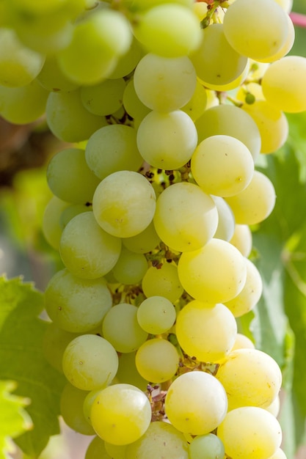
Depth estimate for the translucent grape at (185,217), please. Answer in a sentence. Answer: From the lens, the translucent grape at (185,217) is about 21.4 cm away.
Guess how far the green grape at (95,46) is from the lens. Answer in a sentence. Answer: The green grape at (95,46) has a depth from the camera of 15.8 cm.
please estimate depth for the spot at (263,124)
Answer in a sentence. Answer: The distance between the lens and the spot at (263,124) is 25.5 cm.
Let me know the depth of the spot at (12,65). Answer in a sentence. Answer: In this image, the depth of the spot at (12,65) is roughly 21.4 cm.
